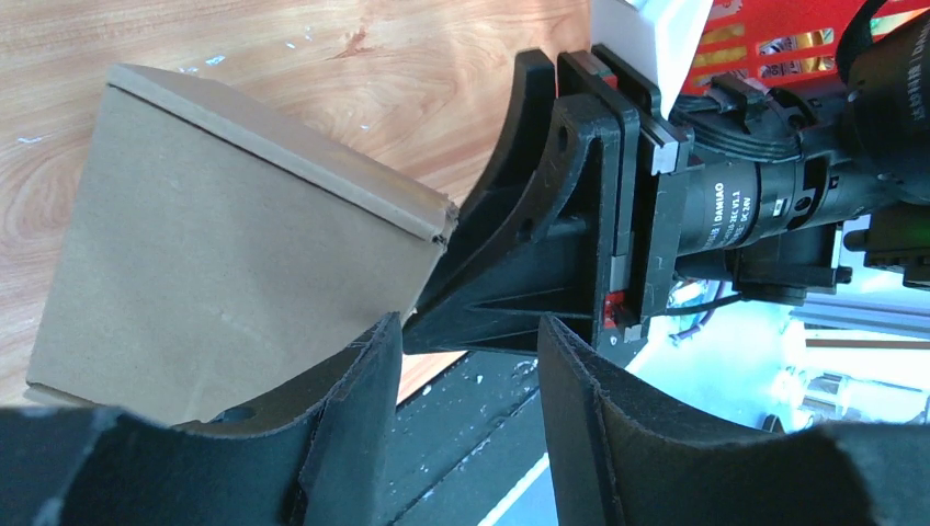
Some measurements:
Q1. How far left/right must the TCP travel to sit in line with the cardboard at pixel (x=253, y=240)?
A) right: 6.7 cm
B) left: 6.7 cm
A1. B)

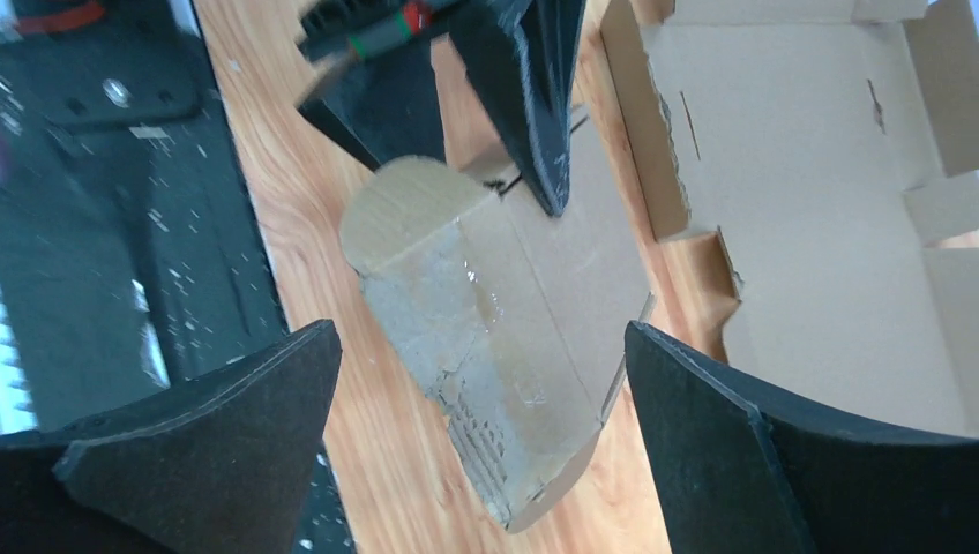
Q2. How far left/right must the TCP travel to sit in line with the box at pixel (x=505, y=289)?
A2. Right: 1.3 cm.

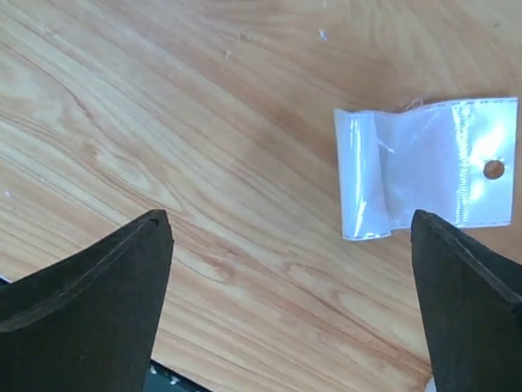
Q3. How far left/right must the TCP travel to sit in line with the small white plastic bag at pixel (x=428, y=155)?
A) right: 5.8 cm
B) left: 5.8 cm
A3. A)

